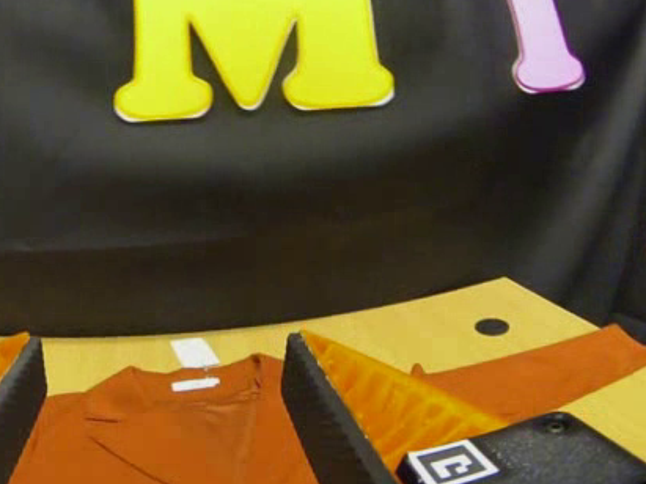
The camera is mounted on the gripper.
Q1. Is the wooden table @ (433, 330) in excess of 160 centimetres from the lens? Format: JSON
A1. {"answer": false}

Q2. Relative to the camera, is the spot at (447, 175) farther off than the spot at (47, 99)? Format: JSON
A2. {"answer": true}

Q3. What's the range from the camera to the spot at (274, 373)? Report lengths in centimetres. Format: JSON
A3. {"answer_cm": 58.5}

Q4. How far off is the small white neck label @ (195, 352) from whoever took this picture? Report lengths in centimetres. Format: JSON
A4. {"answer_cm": 62.9}

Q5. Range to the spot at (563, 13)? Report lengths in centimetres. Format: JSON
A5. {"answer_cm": 68.4}

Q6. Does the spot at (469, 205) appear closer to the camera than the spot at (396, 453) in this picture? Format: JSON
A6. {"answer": false}

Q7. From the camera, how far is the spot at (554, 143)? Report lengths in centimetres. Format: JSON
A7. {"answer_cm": 76.0}

